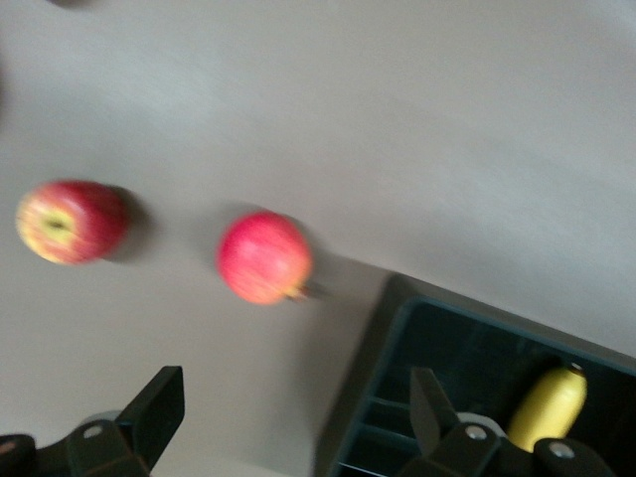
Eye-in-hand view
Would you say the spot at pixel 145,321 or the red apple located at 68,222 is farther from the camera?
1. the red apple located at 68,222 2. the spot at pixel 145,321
2
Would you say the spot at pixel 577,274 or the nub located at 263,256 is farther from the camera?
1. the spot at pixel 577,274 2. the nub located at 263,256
1
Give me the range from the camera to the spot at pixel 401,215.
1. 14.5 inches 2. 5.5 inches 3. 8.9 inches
1
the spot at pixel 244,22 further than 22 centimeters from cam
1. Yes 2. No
1
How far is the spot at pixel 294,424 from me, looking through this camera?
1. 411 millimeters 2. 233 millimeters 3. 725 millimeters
1
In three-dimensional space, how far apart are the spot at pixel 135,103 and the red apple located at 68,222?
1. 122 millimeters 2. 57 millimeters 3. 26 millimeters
1
